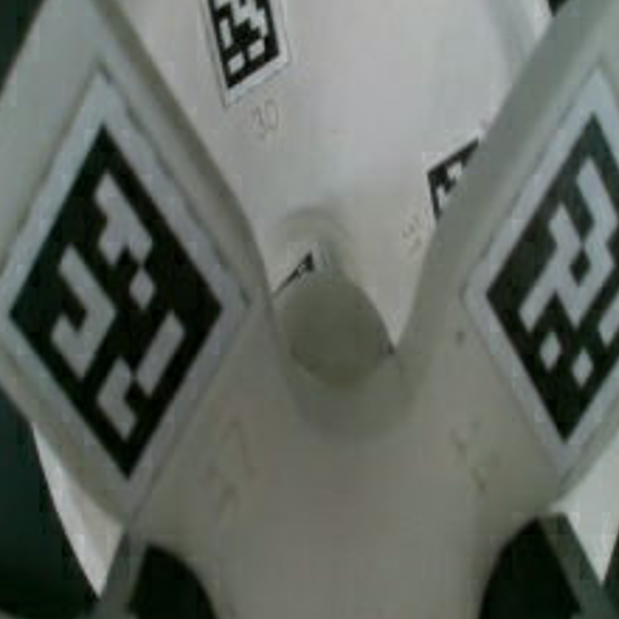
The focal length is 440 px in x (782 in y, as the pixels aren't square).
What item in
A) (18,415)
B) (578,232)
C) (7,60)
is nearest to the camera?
(578,232)

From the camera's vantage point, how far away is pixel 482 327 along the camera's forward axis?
61 millimetres

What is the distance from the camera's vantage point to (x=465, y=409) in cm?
6.4

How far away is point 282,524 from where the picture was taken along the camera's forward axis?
0.066 m

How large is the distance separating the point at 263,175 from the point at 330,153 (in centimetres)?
2.6

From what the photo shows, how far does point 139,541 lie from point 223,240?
1.14 inches

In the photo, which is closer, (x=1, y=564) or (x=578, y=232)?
(x=578, y=232)

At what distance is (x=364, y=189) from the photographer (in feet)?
0.551

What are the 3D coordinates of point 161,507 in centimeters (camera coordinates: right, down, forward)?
(-2.1, 1.6, 6.4)

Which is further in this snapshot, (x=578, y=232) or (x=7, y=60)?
(x=7, y=60)

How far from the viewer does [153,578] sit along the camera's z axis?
0.064 m

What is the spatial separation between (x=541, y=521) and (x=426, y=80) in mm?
115

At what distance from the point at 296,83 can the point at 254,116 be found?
1.7cm

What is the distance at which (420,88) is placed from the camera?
0.163 meters

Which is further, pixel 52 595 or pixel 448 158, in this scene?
pixel 52 595

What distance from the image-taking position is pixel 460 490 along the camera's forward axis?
0.066 meters

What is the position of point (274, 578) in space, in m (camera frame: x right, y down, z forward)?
(-0.005, 0.023, 0.068)

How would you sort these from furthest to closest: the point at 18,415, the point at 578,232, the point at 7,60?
the point at 18,415 → the point at 7,60 → the point at 578,232

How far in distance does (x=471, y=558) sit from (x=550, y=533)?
0.012 metres

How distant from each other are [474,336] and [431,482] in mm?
14

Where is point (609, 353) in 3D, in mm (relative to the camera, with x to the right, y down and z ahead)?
(42, 3, 63)

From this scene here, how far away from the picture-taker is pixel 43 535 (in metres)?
0.186

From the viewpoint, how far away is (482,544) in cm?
6.8
